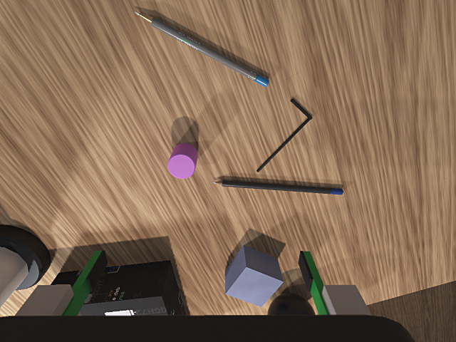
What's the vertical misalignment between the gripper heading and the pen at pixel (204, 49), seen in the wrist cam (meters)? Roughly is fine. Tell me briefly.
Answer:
A correction of 0.10 m up.
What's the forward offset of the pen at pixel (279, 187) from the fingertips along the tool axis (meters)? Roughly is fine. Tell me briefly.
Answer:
Looks like 0.15 m.
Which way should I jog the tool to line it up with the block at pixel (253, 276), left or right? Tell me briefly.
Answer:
Right, I think.
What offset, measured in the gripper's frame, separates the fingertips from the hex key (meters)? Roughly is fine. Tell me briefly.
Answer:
Should be 0.08 m right, 0.02 m up and 0.15 m forward.
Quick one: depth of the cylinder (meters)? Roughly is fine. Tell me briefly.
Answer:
About 0.25 m.
